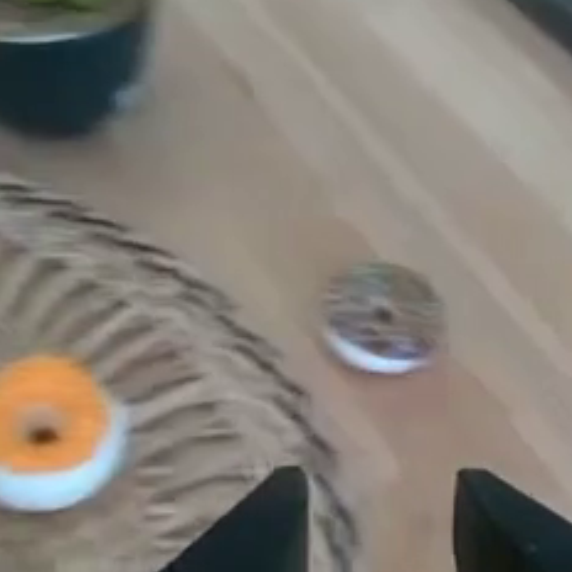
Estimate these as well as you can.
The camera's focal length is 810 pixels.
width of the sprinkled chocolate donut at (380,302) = 4 cm
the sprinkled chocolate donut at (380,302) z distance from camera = 31 cm
